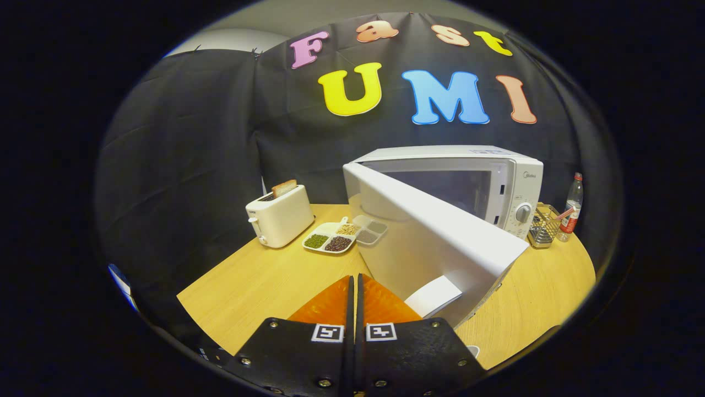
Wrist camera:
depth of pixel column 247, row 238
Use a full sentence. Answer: In this image, the depth of pixel column 247, row 238 is roughly 81.0 cm.
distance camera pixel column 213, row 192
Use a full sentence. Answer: The estimated depth of pixel column 213, row 192 from the camera is 63.7 cm.
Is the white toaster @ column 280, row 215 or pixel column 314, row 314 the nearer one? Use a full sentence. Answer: Of the white toaster @ column 280, row 215 and pixel column 314, row 314, the lower depth value goes to pixel column 314, row 314.
